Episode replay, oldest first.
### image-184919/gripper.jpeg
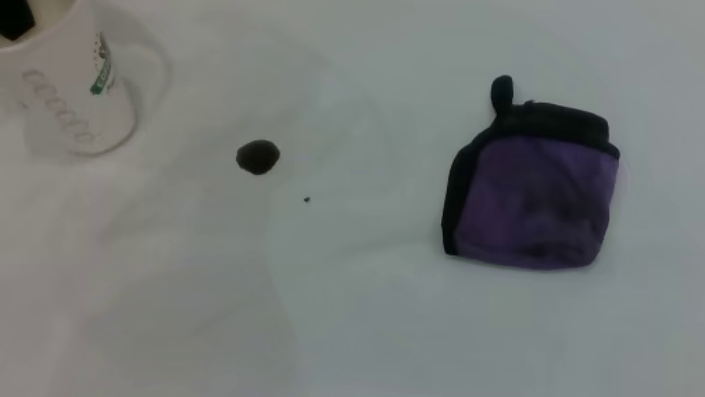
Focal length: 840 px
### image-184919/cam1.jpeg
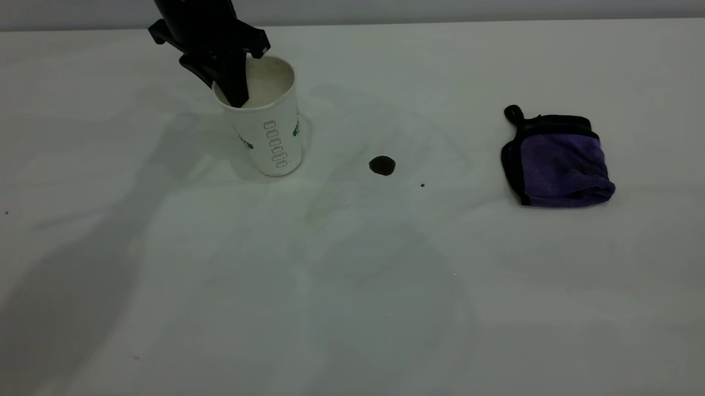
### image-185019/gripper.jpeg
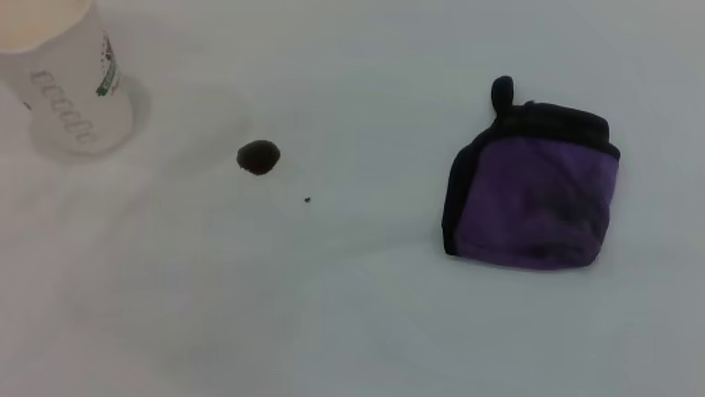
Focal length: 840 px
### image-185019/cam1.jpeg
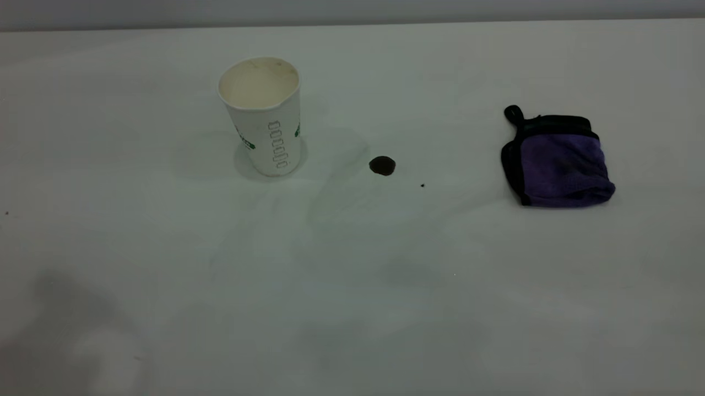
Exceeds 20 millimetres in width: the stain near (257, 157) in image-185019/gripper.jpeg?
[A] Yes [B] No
[A]
